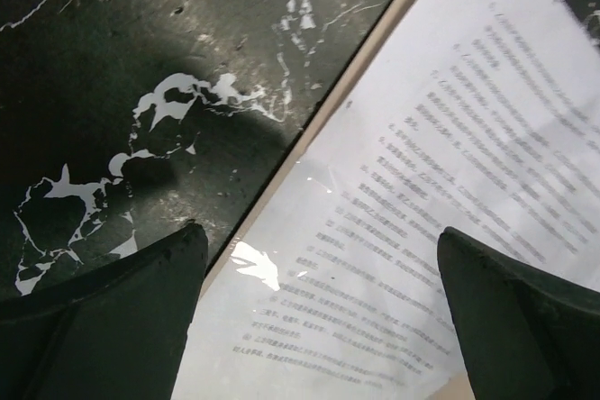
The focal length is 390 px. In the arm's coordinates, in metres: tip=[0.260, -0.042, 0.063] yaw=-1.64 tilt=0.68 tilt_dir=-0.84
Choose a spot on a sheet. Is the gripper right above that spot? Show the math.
Sheet: at (489, 138)
Going straight down, the gripper lands at: (272, 188)
Offset right in the image ≈ 0.148 m
Offset up in the image ≈ 0.005 m
Image right, in the arm's axes = (cos(yaw), sin(yaw)) = (cos(-1.64), sin(-1.64)) = (-0.069, -0.998)
Image up, in the arm's axes = (-sin(yaw), cos(yaw)) = (0.998, -0.069)
Move = offset right × image right + offset up × image up = 0.148 × (-0.069, -0.998) + 0.005 × (0.998, -0.069) = (-0.005, -0.148) m
Target = tip + move = (0.260, -0.042) + (-0.005, -0.148) = (0.255, -0.190) m
Length of the move = √((-0.005)² + (-0.148)²) = 0.148 m
Lined up (within 0.02 m)? 0.148 ≥ 0.02, so no
